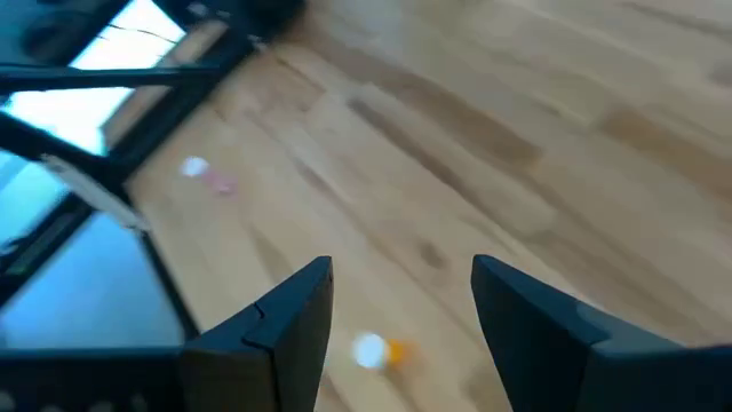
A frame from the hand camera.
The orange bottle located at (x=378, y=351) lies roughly 21.4 cm from the fingertips.
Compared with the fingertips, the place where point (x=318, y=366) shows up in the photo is lower.
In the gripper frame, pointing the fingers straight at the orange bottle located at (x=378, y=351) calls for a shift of 0.7 cm left and 15.9 cm down.
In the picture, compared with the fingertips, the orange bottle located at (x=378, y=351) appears lower.
